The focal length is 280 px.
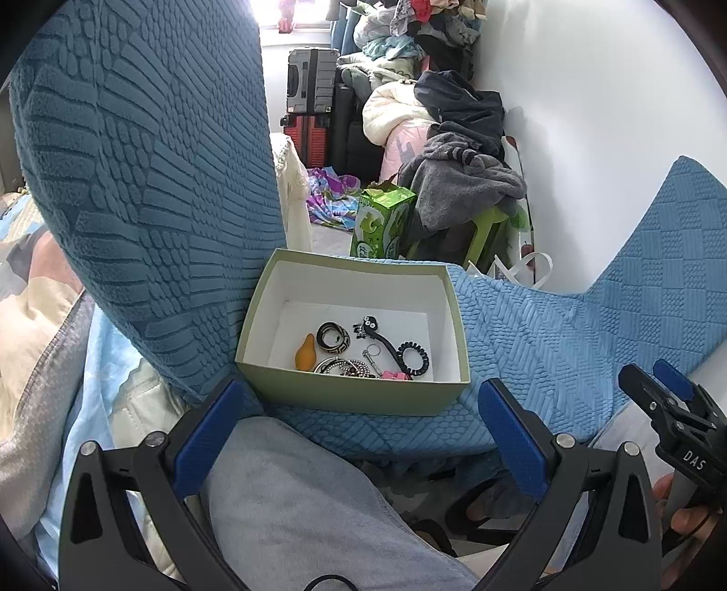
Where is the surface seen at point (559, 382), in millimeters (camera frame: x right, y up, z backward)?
(355, -145, -389)

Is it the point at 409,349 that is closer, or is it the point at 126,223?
the point at 126,223

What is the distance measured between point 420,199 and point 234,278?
0.723m

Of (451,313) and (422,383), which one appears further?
(451,313)

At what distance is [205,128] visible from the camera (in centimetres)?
18.7

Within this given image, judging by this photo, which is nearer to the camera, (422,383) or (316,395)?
(422,383)

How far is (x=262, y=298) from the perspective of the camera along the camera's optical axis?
334 millimetres

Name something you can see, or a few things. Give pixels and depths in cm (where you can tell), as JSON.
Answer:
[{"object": "patterned bangle", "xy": [333, 338]}, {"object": "black coiled hair tie", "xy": [414, 359]}, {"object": "open pale green box", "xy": [349, 391], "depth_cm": 27.7}, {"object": "green carton", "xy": [382, 223], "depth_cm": 84.1}]

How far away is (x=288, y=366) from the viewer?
14.47 inches

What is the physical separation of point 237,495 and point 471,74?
175.0 cm

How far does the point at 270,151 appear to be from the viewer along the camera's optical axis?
0.350m

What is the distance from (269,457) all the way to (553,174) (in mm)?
1060

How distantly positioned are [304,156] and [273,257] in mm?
1348

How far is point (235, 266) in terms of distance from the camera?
0.945 feet

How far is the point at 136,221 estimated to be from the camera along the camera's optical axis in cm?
12.3

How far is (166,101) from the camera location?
0.125m

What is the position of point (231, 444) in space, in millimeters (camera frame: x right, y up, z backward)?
(-111, -126, -202)

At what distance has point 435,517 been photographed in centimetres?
54.1
